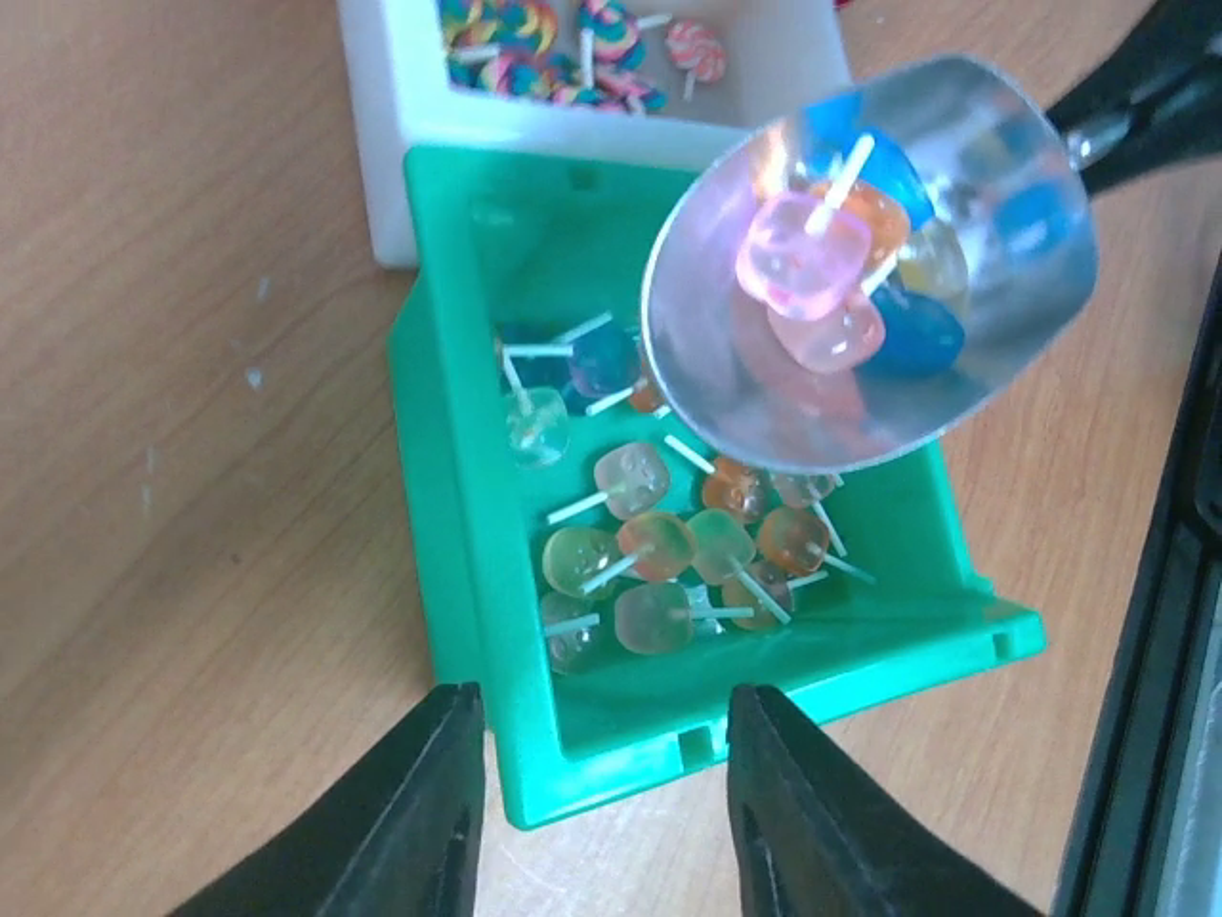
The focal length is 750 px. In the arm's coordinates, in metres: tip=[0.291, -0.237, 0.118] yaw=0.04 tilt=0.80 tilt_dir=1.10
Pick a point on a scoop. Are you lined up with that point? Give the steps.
Scoop: at (1012, 170)
Spot straight below the gripper: (523, 713)
Offset right in the image ≈ 0.099 m
Offset up in the image ≈ 0.111 m
Image right, in the arm's axes = (cos(yaw), sin(yaw)) = (cos(0.04), sin(0.04)) = (0.999, 0.040)
Image up, in the arm's axes = (-sin(yaw), cos(yaw)) = (-0.040, 0.999)
Move = offset right × image right + offset up × image up = 0.099 × (0.999, 0.040) + 0.111 × (-0.040, 0.999) = (0.094, 0.115) m
Target = tip + move = (0.291, -0.237) + (0.094, 0.115) = (0.385, -0.122) m
Distance to move = √(0.094² + 0.115²) = 0.149 m
Lined up (within 0.02 m)? 0.149 ≥ 0.02, so no
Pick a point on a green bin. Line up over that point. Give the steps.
Green bin: at (541, 239)
Spot straight below the gripper: (523, 713)
Offset right in the image ≈ 0.008 m
Offset up in the image ≈ 0.097 m
Image right, in the arm's axes = (cos(yaw), sin(yaw)) = (cos(0.04), sin(0.04)) = (0.999, 0.040)
Image up, in the arm's axes = (-sin(yaw), cos(yaw)) = (-0.040, 0.999)
Move = offset right × image right + offset up × image up = 0.008 × (0.999, 0.040) + 0.097 × (-0.040, 0.999) = (0.004, 0.097) m
Target = tip + move = (0.291, -0.237) + (0.004, 0.097) = (0.295, -0.140) m
Distance to move = √(0.004² + 0.097²) = 0.097 m
Already lined up (within 0.02 m)? 0.097 ≥ 0.02, so no
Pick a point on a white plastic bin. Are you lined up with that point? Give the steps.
White plastic bin: at (783, 42)
Spot straight below the gripper: (523, 713)
Offset right in the image ≈ 0.109 m
Offset up in the image ≈ 0.218 m
Image right, in the arm's axes = (cos(yaw), sin(yaw)) = (cos(0.04), sin(0.04)) = (0.999, 0.040)
Image up, in the arm's axes = (-sin(yaw), cos(yaw)) = (-0.040, 0.999)
Move = offset right × image right + offset up × image up = 0.109 × (0.999, 0.040) + 0.218 × (-0.040, 0.999) = (0.100, 0.222) m
Target = tip + move = (0.291, -0.237) + (0.100, 0.222) = (0.391, -0.015) m
Distance to move = √(0.100² + 0.222²) = 0.243 m
Lined up (within 0.02 m)? 0.243 ≥ 0.02, so no
